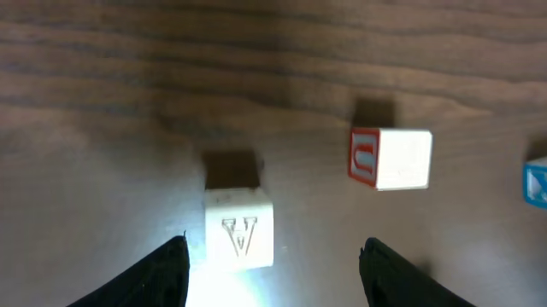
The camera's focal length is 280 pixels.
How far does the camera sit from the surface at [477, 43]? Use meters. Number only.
0.176

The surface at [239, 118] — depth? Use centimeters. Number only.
14.5

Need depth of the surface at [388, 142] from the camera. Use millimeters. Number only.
134

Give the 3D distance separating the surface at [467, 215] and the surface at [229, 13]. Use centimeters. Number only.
20.3

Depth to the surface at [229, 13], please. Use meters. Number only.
0.137

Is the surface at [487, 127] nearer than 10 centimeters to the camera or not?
no

